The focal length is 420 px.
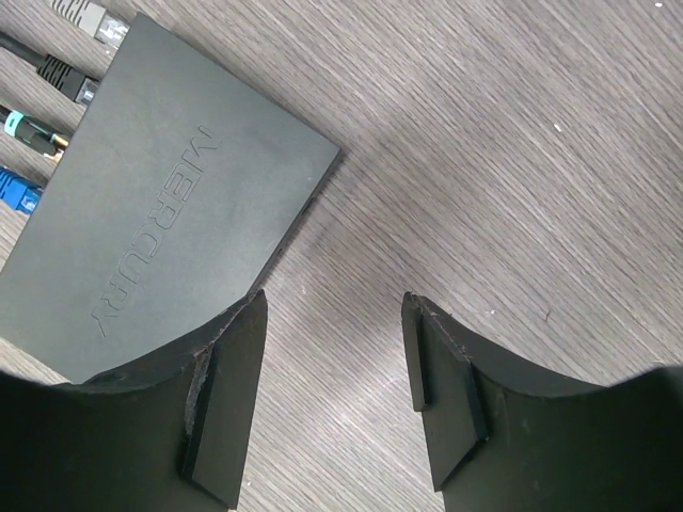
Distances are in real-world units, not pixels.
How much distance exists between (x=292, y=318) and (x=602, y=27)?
0.19 meters

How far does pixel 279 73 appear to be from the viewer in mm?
192

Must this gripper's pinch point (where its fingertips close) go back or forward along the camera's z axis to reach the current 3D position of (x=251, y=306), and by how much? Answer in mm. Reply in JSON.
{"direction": "back", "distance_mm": 21}

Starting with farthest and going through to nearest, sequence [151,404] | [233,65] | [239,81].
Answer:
[233,65] > [239,81] > [151,404]

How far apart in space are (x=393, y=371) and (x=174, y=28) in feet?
0.64

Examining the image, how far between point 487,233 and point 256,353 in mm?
123

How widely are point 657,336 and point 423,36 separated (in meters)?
0.18

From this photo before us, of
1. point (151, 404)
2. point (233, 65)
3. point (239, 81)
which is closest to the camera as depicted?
point (151, 404)

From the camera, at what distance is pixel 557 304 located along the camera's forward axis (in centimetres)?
20.1

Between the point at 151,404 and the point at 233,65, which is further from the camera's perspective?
the point at 233,65

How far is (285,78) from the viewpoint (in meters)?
0.19

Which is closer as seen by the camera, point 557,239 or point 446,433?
point 446,433

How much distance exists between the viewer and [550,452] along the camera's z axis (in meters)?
0.06

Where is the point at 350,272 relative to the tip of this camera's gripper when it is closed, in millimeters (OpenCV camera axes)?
(6, -10, 55)

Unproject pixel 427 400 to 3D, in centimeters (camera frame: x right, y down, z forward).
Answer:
(2.5, 4.2, 12.2)

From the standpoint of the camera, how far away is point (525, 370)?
81 mm

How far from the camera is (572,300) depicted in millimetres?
200

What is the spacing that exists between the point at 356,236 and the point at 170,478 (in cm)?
14.3

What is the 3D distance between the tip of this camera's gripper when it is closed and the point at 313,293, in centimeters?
5.9

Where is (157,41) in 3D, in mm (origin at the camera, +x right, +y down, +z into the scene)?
(-76, -87, 169)

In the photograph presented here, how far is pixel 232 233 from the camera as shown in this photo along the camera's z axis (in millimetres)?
179

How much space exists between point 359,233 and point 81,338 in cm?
13.7

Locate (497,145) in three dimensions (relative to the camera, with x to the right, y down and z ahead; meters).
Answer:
(0.071, -0.051, 0.192)

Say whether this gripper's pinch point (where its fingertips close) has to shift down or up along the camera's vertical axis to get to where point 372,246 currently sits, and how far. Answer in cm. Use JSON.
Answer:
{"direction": "up", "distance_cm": 2.2}

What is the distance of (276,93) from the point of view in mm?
193

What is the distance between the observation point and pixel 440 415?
107 mm

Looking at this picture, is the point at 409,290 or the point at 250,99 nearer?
the point at 250,99
